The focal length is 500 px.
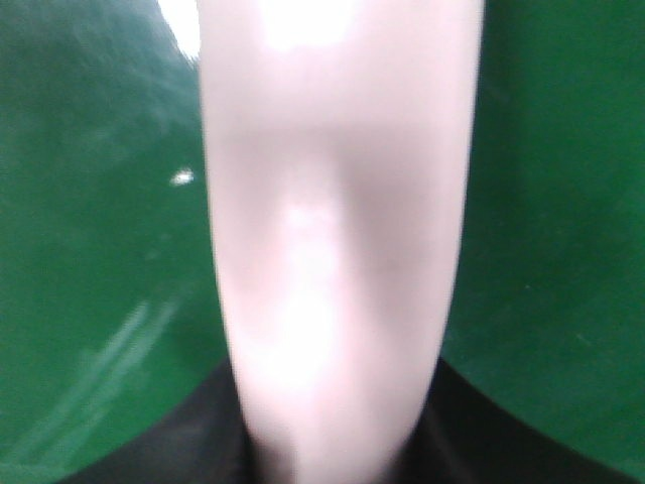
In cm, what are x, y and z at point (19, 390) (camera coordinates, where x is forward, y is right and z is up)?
(18.4, -11.1, -6.1)

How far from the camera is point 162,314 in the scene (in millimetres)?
168

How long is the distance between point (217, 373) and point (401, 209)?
44mm

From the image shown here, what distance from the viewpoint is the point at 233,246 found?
8.1 centimetres

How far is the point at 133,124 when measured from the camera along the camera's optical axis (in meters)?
0.15

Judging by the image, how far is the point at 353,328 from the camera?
3.10 inches

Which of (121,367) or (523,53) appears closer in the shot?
(523,53)

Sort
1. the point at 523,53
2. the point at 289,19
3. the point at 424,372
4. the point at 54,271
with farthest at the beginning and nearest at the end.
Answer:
1. the point at 54,271
2. the point at 523,53
3. the point at 424,372
4. the point at 289,19

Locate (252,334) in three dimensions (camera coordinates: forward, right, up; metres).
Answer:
(0.081, -0.012, -0.018)

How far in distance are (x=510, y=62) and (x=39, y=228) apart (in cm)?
15.0

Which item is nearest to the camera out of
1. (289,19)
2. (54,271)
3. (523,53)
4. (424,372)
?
(289,19)

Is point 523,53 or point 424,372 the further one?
point 523,53

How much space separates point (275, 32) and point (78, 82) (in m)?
0.10

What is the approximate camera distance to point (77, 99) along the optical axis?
0.15 m

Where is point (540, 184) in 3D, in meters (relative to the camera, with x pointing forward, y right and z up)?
(0.150, 0.065, 0.012)

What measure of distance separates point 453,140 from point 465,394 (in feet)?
0.13

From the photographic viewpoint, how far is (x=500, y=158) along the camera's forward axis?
148 millimetres

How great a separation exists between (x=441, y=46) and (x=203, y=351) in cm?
13.6

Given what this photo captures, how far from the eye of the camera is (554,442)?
0.220 ft

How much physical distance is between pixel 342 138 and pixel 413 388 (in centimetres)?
4.2

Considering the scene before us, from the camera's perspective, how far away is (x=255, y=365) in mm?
82

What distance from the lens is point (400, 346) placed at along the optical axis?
0.270ft

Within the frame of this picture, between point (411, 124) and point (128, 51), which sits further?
point (128, 51)
